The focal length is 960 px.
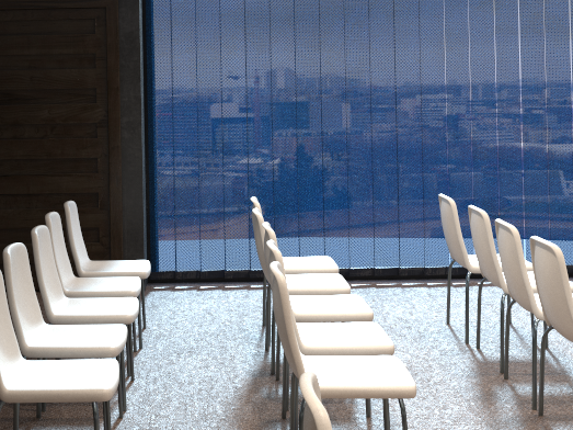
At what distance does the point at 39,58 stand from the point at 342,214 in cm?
280

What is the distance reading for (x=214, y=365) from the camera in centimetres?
579

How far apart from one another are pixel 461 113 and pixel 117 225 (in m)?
2.97

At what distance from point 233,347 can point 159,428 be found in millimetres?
1485

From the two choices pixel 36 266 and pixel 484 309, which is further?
pixel 484 309

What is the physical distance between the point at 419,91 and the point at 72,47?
2874 millimetres

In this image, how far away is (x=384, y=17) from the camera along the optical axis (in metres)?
7.93

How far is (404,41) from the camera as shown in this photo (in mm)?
7961

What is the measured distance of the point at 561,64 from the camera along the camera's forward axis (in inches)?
319

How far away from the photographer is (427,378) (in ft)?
18.3

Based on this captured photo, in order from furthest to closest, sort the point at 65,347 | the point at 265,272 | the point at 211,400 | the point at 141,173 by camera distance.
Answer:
1. the point at 141,173
2. the point at 265,272
3. the point at 211,400
4. the point at 65,347

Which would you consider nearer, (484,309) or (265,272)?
(265,272)

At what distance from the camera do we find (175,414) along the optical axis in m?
4.95

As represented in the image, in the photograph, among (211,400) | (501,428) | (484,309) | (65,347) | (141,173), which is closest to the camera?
(65,347)

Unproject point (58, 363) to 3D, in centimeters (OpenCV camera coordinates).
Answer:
(-96, 62, 411)

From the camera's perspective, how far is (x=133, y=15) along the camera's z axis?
755 cm

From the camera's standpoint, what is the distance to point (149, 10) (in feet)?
25.4

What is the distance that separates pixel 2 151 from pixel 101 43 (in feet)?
3.92

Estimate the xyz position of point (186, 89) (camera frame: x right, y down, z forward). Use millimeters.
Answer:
(-820, -1033, 7878)

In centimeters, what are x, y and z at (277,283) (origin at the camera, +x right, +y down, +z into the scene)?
(-4, 26, 382)

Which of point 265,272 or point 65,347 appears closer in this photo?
point 65,347

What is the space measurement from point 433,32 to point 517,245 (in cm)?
335

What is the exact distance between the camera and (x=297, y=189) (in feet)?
26.5
